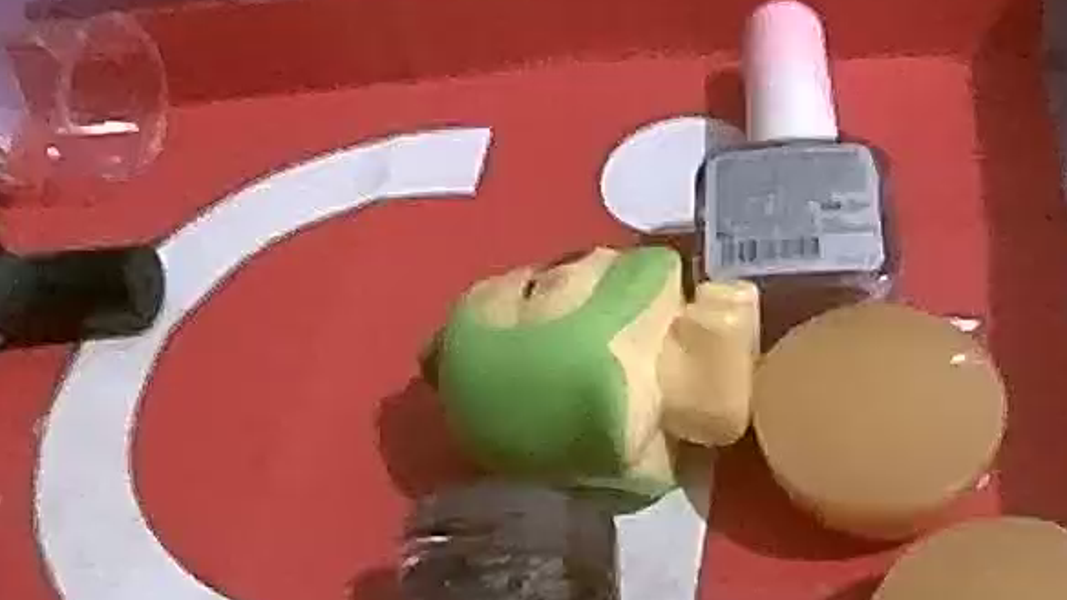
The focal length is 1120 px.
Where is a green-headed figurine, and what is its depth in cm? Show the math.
Pixel: (572, 370)
Opposite edges: (437, 333), (750, 389)
Span in pixels = √((750 - 437)² + (389 - 333)²) = 318 px
Real span ≈ 4.7 cm
Depth = focal length · real span / span in pixels = 1120 · 4.7 / 318 = 16.6 cm
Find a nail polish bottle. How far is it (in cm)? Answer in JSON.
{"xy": [795, 205], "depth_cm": 17.8}
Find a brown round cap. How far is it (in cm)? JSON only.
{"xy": [877, 403], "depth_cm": 15.3}
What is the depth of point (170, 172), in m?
0.26
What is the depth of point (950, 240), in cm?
19.0
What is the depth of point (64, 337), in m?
0.23
